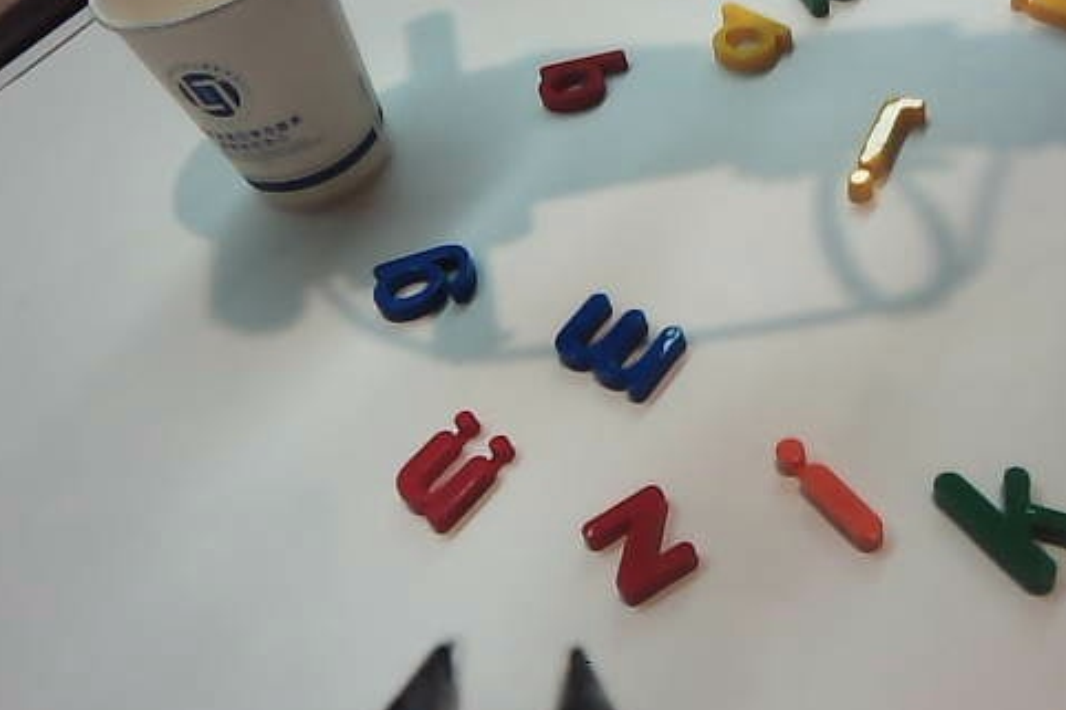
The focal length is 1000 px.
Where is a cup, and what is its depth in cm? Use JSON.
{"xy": [288, 107], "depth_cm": 31.7}
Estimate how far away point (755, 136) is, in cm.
32.3
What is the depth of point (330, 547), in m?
0.260
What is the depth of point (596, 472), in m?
0.255
